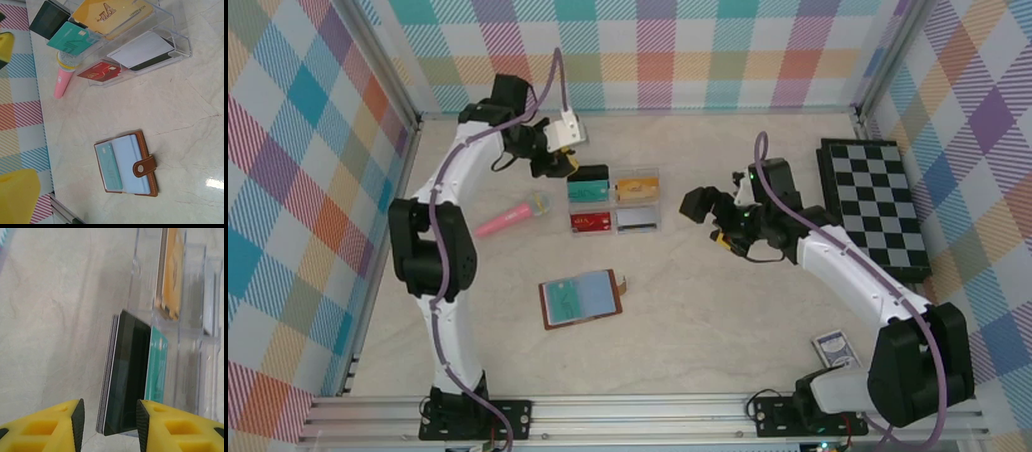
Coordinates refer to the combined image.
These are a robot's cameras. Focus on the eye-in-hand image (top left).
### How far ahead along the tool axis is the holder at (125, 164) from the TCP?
Approx. 195 mm.

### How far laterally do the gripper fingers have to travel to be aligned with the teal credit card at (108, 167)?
Left: 54 mm.

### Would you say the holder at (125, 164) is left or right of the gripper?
Left.

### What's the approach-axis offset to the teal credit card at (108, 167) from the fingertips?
Approx. 225 mm.

